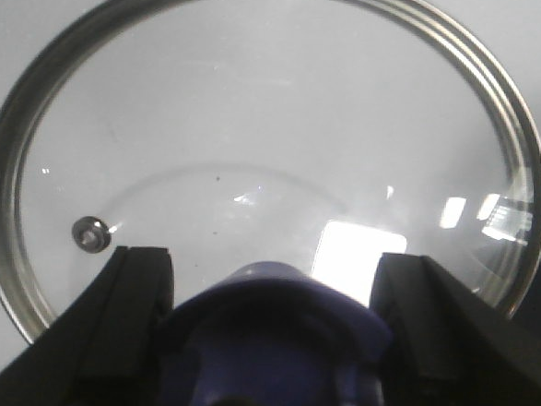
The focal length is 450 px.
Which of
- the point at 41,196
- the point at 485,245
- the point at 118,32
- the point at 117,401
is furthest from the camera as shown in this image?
the point at 485,245

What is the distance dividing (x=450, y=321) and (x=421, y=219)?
0.162 m

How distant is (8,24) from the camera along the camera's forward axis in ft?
0.658

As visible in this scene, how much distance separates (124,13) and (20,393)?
0.172 metres

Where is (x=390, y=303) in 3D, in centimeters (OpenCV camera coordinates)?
(2.7, 2.3, 10.4)

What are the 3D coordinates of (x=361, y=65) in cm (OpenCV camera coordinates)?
(4.6, -7.0, 22.7)

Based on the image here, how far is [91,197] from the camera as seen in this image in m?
0.219

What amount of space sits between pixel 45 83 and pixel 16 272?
0.081m

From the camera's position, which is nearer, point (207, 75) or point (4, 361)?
point (207, 75)

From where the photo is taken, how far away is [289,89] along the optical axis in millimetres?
226

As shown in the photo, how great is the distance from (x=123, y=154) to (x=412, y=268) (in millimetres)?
153

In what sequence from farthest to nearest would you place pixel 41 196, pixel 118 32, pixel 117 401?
pixel 41 196, pixel 118 32, pixel 117 401

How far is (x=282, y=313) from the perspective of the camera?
0.325ft

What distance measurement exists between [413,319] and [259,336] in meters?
0.033

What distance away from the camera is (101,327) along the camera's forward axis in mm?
88

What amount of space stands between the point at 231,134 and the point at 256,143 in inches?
0.53

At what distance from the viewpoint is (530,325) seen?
0.783ft

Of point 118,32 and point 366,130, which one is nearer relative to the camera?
point 118,32

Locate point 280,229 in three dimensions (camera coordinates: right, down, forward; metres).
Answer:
(0.005, 0.014, 0.243)

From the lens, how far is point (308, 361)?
102 mm

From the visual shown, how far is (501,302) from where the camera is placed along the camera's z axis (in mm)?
232

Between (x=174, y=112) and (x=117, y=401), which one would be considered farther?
(x=174, y=112)

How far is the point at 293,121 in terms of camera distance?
0.230 metres
